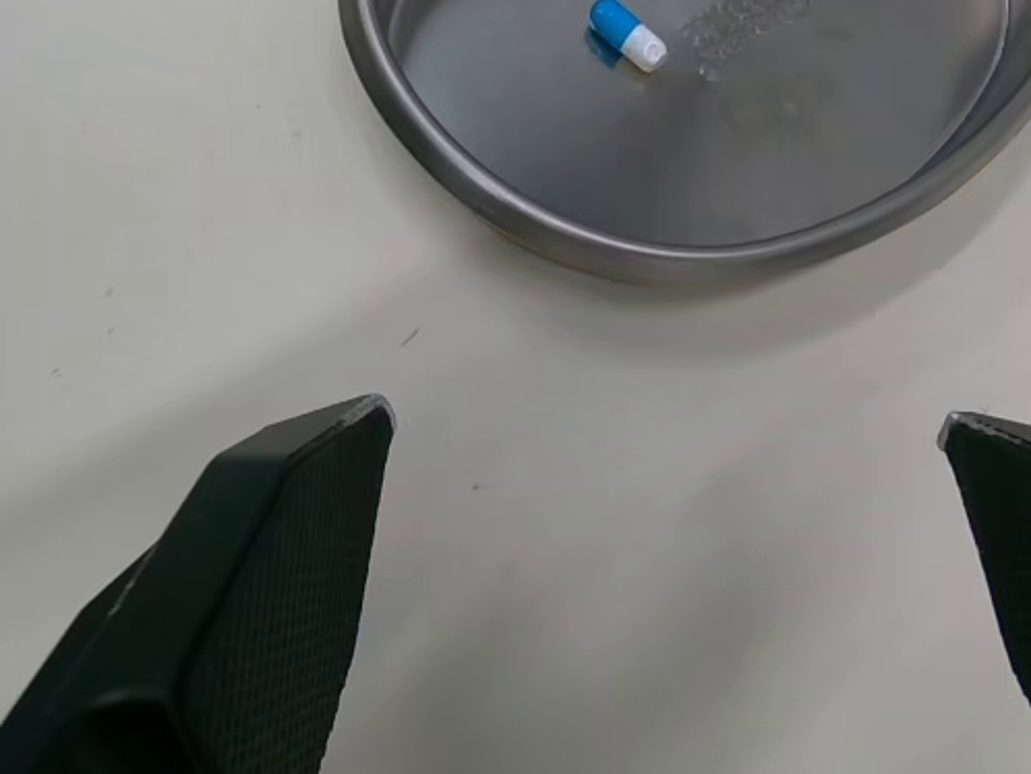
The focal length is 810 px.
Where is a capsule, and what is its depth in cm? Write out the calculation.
Pixel: (617, 25)
Edges: (595, 5), (661, 65)
Span in pixels = √((661 - 595)² + (65 - 5)²) = 89 px
Real span ≈ 1.9 cm
Distance = focal length × real span / span in pixels = 810 × 1.9 / 89 = 17.3 cm
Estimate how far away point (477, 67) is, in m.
0.168
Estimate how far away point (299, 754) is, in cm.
7.0
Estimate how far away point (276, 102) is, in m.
0.159
